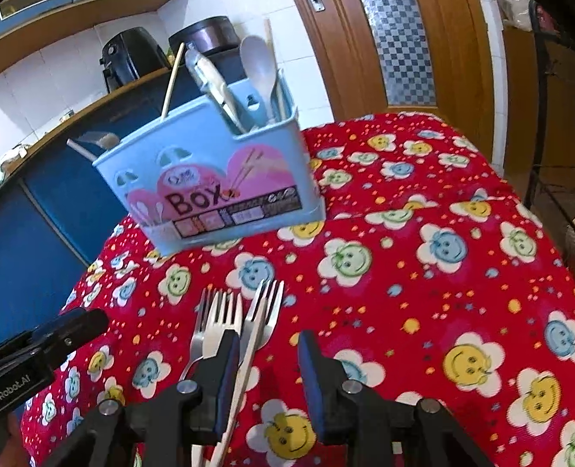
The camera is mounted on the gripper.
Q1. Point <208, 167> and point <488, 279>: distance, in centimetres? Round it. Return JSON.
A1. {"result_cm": 22}

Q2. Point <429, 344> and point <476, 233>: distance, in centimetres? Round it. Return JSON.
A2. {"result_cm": 10}

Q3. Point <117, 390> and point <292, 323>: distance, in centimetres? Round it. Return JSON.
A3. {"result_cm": 16}

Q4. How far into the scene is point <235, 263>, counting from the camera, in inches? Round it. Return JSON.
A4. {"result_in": 9}

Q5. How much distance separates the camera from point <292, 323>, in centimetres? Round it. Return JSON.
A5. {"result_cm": 17}

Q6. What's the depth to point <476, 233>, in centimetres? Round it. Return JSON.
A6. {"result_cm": 17}

